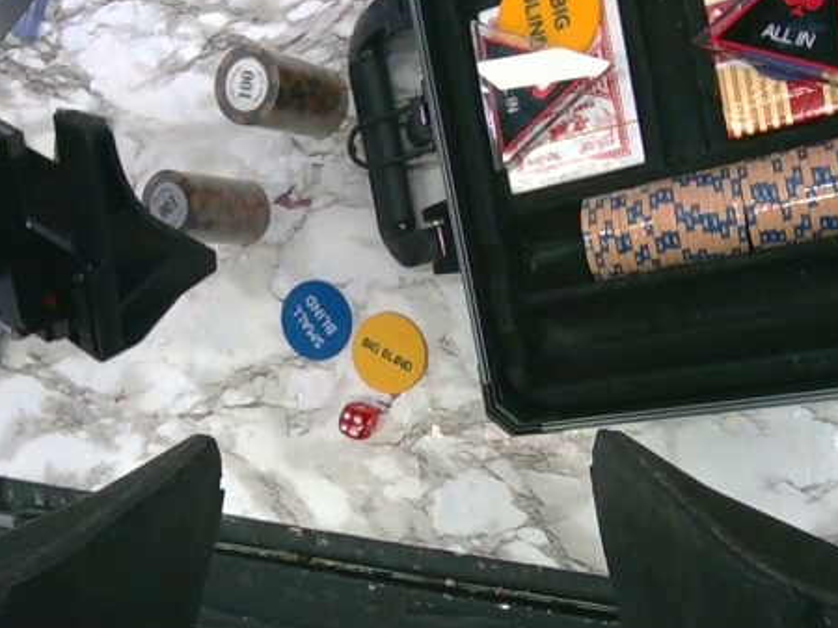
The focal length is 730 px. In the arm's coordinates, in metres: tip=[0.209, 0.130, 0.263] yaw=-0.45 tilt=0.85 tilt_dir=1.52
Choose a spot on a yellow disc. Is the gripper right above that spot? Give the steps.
Yellow disc: pixel (388, 343)
Where the gripper would land: (615, 346)
Gap right in the image ≈ -0.135 m
Gap up in the image ≈ -0.004 m
Image right, in the arm's axes = (cos(yaw), sin(yaw)) = (cos(-0.45), sin(-0.45)) = (0.900, -0.435)
Image up, in the arm's axes = (-sin(yaw), cos(yaw)) = (0.435, 0.900)
Move = gap right × image right + gap up × image up = -0.135 × (0.900, -0.435) + (-0.004) × (0.435, 0.900) = (-0.123, 0.055) m
Target = tip + move = (0.209, 0.130) + (-0.123, 0.055) = (0.086, 0.185) m
Length of the move = √((-0.123)² + 0.055²) = 0.135 m
Lined up (within 0.02 m)? 0.135 ≥ 0.02, so no
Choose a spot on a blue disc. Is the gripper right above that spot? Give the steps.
Blue disc: pixel (319, 321)
Where the gripper would land: (615, 346)
Gap right in the image ≈ -0.181 m
Gap up in the image ≈ 0.008 m
Image right, in the arm's axes = (cos(yaw), sin(yaw)) = (cos(-0.45), sin(-0.45)) = (0.900, -0.435)
Image up, in the arm's axes = (-sin(yaw), cos(yaw)) = (0.435, 0.900)
Move = gap right × image right + gap up × image up = -0.181 × (0.900, -0.435) + 0.008 × (0.435, 0.900) = (-0.159, 0.086) m
Target = tip + move = (0.209, 0.130) + (-0.159, 0.086) = (0.050, 0.216) m
Length of the move = √((-0.159)² + 0.086²) = 0.181 m
Lined up (within 0.02 m)? 0.181 ≥ 0.02, so no
